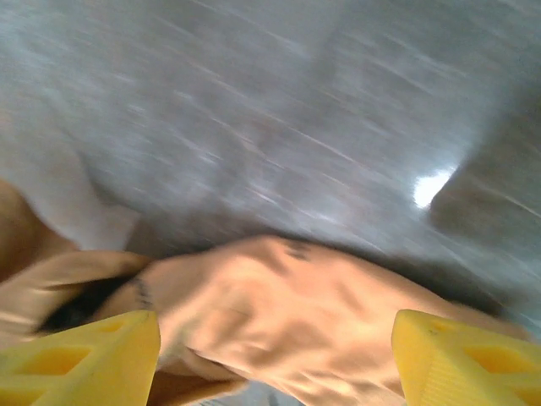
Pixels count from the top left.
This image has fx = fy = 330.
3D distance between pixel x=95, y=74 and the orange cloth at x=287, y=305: 0.12 m
